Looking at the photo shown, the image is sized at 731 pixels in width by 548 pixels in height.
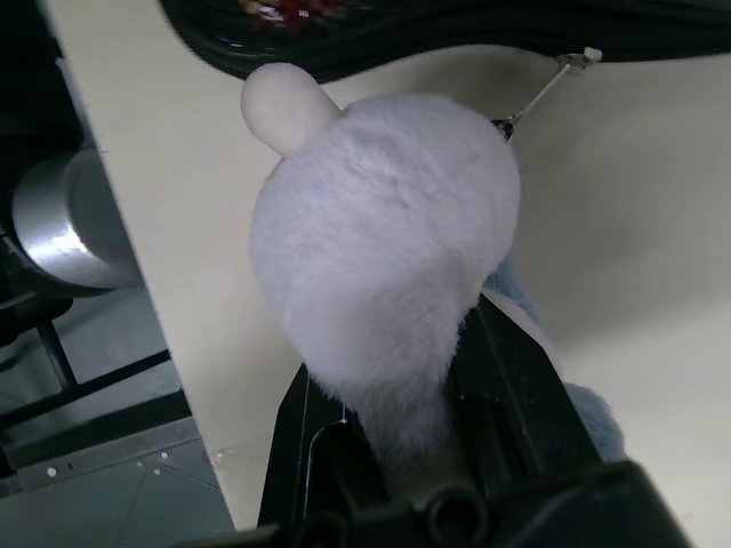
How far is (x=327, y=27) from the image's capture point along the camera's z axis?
0.444 ft

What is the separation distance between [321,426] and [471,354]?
25 millimetres

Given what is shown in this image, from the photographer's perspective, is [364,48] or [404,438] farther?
[364,48]

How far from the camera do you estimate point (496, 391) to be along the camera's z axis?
2.48 inches

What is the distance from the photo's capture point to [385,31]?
136mm

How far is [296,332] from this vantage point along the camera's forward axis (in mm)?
66

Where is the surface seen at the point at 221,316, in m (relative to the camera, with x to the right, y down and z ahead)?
(-0.049, 0.015, 0.159)

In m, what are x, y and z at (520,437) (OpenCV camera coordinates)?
(0.021, 0.021, 0.058)

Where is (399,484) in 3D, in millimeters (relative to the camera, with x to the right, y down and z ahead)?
(5, 30, 63)

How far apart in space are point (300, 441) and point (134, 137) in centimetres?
13.1

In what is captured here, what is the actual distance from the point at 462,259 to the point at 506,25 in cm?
10.4

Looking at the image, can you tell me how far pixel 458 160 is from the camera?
0.066 metres

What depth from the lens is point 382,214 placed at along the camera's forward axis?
0.062 meters

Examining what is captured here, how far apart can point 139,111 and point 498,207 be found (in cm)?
13.4

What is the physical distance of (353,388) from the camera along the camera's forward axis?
65mm

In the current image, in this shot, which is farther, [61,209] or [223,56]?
[61,209]

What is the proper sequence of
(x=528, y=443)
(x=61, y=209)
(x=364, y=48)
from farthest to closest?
(x=61, y=209) → (x=364, y=48) → (x=528, y=443)

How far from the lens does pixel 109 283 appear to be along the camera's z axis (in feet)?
0.952

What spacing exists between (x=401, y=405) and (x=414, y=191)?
3.0 centimetres

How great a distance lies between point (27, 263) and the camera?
0.271 meters

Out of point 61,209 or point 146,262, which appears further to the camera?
point 61,209

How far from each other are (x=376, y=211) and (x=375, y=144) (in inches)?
0.40

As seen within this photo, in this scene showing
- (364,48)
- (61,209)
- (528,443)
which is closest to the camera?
(528,443)
